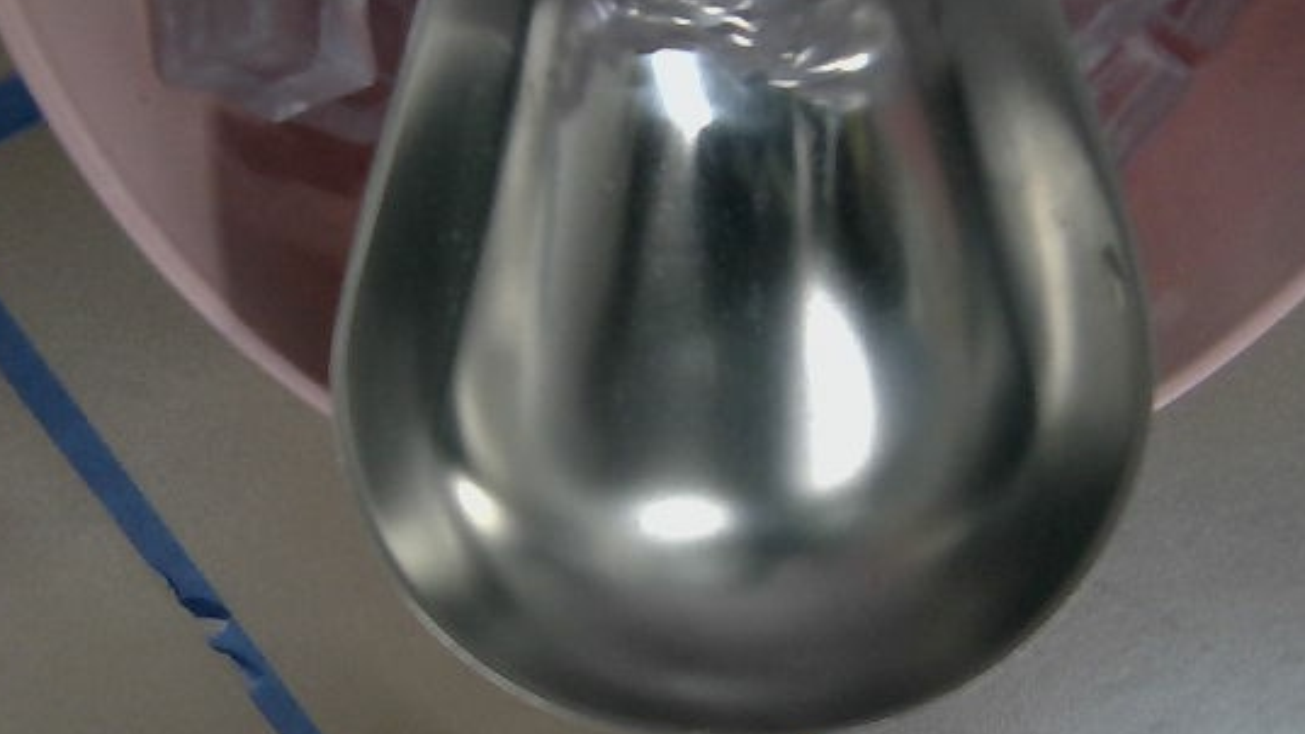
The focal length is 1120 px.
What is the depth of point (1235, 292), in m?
0.173
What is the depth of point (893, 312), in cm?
12.4
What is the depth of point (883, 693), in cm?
11.9
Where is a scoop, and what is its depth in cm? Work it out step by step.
Position in the image: (742, 368)
Edges: (341, 442), (1140, 442)
Span in the image = 1140 - 341 = 799 px
Physical span ~ 9.2 cm
Distance = focal length * physical span / span in the image = 1120 * 9.2 / 799 = 12.9 cm
